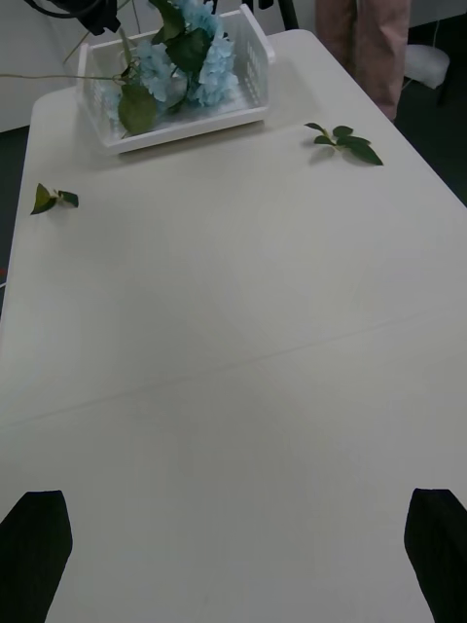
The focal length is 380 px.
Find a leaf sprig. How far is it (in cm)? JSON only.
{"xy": [342, 137], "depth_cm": 69.7}
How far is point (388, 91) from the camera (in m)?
1.586
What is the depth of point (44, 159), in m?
0.809
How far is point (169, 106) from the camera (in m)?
0.797
